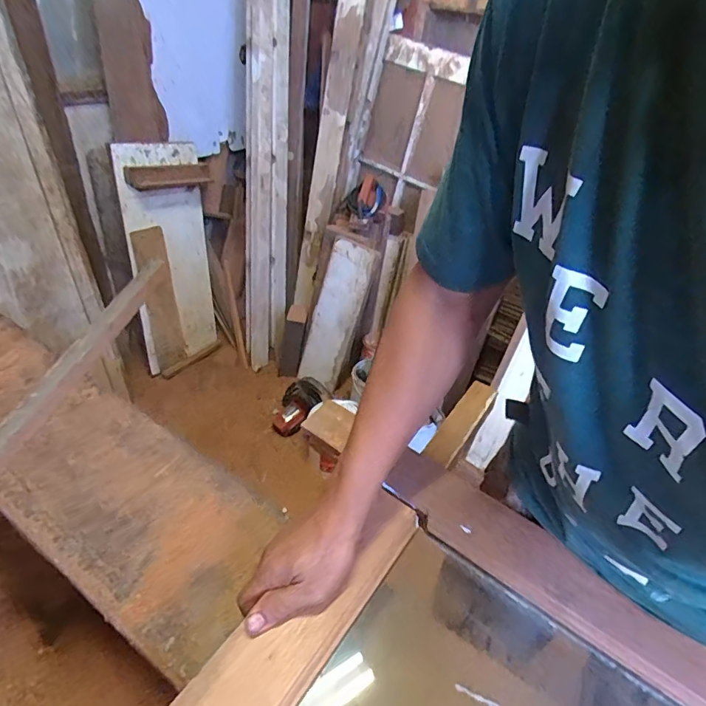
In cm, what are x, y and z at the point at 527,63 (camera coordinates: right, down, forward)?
(9.5, -15.7, 24.6)

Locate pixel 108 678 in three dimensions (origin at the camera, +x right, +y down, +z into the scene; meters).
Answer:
(-0.340, 0.453, 0.634)

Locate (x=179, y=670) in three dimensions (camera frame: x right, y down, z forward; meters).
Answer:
(-0.173, 0.317, 0.455)

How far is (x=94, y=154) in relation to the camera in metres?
1.687

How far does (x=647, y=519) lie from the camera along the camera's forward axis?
0.316m

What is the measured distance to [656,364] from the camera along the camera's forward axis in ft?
0.784

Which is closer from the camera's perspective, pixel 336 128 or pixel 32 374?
pixel 32 374

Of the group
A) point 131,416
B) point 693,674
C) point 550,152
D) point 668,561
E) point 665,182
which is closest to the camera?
point 665,182

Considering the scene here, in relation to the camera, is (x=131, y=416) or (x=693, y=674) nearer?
(x=693, y=674)

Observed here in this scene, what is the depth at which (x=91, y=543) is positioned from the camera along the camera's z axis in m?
0.537

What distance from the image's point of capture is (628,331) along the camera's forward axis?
250 mm

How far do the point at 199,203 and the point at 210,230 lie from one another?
5.97 inches

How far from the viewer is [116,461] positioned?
0.626 m

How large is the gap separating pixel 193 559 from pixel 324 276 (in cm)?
139.0

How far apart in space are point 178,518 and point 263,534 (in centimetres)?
11.0

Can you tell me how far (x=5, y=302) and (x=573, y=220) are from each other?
153.3 centimetres

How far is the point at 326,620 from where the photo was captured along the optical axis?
430mm

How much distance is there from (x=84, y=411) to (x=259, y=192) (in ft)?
4.359

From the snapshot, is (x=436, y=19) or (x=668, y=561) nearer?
(x=668, y=561)

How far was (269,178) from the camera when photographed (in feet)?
5.934

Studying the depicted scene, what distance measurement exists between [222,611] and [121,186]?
151.0 cm

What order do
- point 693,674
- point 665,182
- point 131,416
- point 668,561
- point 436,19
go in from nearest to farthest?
1. point 665,182
2. point 668,561
3. point 693,674
4. point 131,416
5. point 436,19

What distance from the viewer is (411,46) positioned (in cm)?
162.5
